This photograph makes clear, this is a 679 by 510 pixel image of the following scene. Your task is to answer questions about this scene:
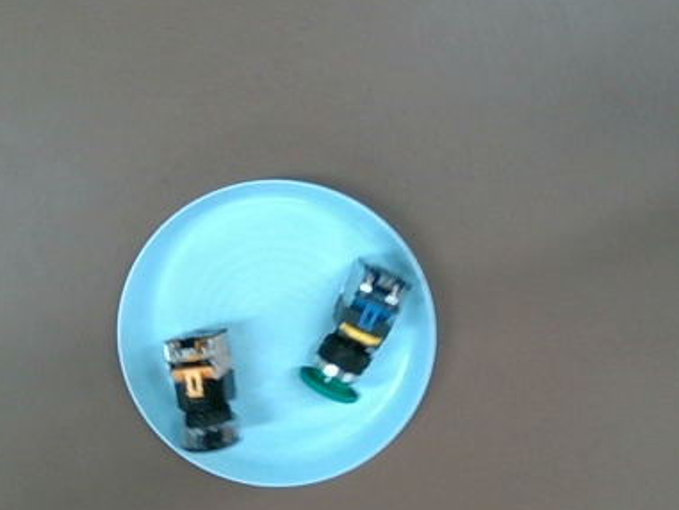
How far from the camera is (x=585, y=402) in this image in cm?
43.0

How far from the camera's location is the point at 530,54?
1.302 ft

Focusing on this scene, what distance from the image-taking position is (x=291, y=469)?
41.9cm

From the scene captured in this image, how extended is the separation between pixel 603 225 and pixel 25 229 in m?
0.340

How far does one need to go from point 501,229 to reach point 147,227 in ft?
0.683

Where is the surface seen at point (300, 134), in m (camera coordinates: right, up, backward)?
(-0.023, 0.068, -0.398)

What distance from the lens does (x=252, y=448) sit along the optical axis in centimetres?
42.2

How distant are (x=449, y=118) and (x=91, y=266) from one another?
22.6cm

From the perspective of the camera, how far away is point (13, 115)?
0.388 m

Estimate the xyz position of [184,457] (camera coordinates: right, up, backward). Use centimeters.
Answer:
(-9.4, -12.3, -40.9)

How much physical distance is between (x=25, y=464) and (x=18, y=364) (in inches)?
2.59

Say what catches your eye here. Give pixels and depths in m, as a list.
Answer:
- green cap [359, 332]: 0.378 m
- orange switch [198, 389]: 0.378 m
- blue plate [268, 268]: 0.407 m

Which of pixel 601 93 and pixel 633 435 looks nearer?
pixel 601 93

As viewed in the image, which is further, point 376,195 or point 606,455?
point 606,455

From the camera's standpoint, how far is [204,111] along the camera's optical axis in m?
0.393

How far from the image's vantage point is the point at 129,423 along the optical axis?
0.420m

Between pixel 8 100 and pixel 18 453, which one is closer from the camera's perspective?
pixel 8 100

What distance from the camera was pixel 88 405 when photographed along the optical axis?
0.417m
